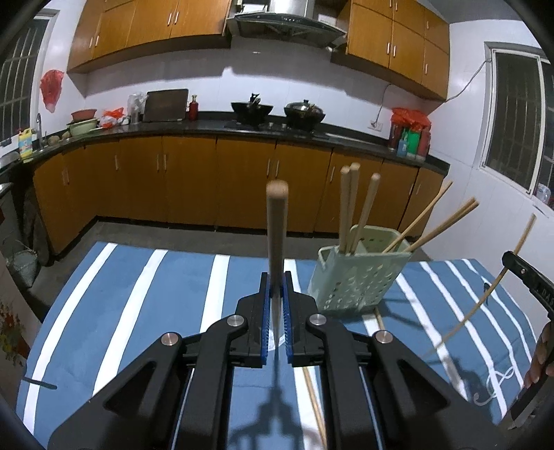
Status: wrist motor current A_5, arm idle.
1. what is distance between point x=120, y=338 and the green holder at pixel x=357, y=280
35.2 cm
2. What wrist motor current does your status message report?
My status message reports a wrist motor current of A_5.
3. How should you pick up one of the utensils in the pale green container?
Grip its wooden handle and lift upward.
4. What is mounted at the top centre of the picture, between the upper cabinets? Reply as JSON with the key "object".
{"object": "range hood"}
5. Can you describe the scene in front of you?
I'm looking at a kitchen with brown cabinets along the back and a dark countertop holding pans and other items. In front is a table with a blue and white striped covering, where a pale green container holds several wooden-handled utensils. A wooden utensil stands upright by my gripper, and another gripper reaches in from the right with a long wooden piece.
